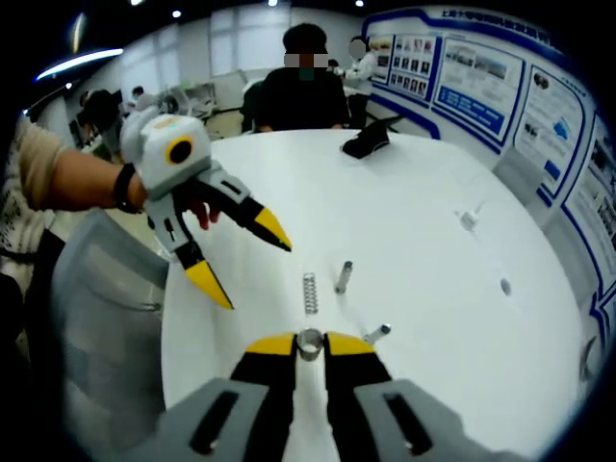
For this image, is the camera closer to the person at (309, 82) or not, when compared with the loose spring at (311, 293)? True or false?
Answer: False.
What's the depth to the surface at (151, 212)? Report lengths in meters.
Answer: 0.145
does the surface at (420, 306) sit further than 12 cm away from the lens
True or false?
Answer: True.
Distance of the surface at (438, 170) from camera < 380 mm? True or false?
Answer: False.
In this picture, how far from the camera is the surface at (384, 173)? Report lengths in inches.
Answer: 18.3
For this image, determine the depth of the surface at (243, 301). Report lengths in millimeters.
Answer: 240
